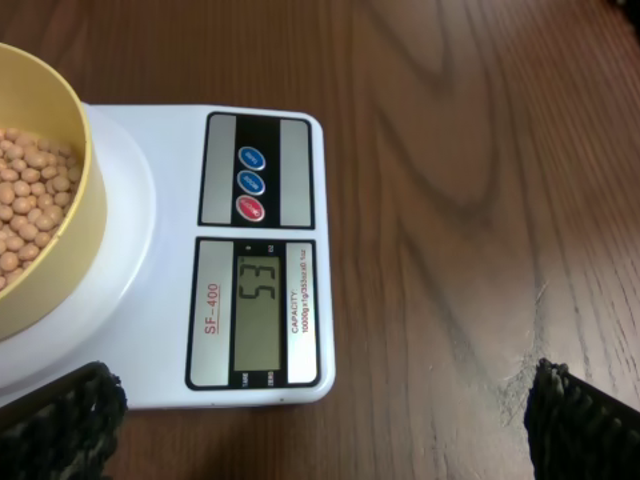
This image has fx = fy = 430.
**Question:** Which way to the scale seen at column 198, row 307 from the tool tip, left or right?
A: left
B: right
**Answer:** A

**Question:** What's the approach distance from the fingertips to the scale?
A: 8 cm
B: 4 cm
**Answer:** A

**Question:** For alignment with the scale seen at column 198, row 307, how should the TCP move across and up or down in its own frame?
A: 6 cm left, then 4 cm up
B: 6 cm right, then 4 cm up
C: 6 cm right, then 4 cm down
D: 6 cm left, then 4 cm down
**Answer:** D

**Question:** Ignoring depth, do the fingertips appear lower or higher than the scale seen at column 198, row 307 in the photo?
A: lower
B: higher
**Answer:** A

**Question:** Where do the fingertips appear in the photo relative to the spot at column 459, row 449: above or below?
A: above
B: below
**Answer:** A

